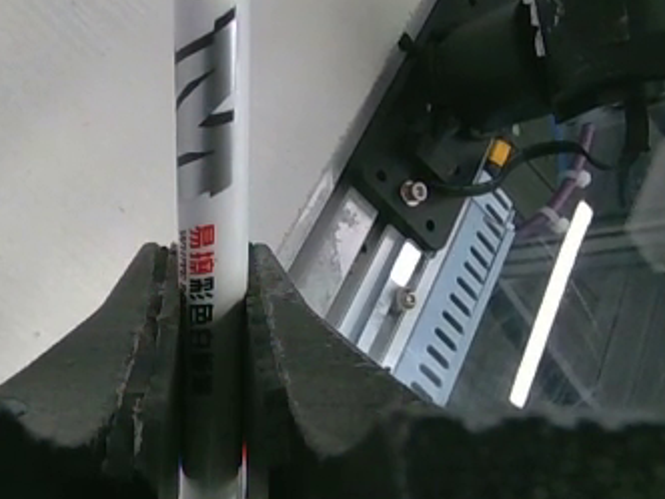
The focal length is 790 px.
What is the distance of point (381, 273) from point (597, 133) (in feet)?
0.747

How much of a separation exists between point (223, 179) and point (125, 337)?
2.4 centimetres

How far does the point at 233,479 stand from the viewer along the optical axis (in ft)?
0.396

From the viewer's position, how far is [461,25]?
0.425m

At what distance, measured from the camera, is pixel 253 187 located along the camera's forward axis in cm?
35.8

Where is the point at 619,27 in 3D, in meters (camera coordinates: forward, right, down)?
(0.340, 0.119, -0.094)

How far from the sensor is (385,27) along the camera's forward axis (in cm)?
42.8

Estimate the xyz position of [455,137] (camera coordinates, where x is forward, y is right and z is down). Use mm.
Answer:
(438, 66, -62)

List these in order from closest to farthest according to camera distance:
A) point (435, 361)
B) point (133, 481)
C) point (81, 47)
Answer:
1. point (133, 481)
2. point (81, 47)
3. point (435, 361)

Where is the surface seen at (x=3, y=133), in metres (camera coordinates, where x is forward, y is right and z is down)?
(0.284, -0.126, -0.044)

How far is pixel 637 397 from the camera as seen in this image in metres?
0.537

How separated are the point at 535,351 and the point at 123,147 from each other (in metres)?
0.276

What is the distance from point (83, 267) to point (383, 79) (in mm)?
200

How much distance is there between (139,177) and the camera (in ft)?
1.052

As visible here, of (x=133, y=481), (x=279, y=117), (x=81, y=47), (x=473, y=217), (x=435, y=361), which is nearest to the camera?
(x=133, y=481)

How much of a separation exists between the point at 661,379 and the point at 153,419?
53.4cm

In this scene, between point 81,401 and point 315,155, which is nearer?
point 81,401

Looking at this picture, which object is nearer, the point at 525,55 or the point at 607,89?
the point at 607,89

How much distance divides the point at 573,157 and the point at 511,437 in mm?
513

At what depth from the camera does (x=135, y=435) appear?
0.067 m

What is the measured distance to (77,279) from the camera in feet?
0.979

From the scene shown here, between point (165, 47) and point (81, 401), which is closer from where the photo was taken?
point (81, 401)

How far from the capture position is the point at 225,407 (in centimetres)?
11.6
